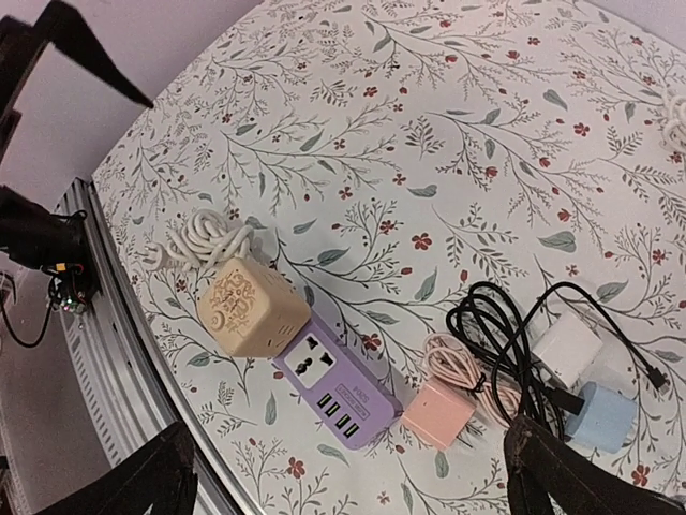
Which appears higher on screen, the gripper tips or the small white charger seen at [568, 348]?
The small white charger seen at [568, 348] is higher in the frame.
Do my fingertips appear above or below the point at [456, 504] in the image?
The fingertips appear above the point at [456, 504] in the image.
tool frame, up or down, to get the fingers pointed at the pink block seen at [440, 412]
In the gripper's own frame, pointing straight at the pink block seen at [440, 412] requires the gripper to move down.
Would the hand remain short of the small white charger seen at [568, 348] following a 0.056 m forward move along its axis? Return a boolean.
true
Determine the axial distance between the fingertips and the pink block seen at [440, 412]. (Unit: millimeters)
Looks like 106 mm.
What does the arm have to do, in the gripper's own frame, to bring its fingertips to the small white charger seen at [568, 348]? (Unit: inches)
Move the gripper 6.2 in right, 2.5 in down and 4.3 in forward.
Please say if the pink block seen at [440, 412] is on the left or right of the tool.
It's right for the pink block seen at [440, 412].
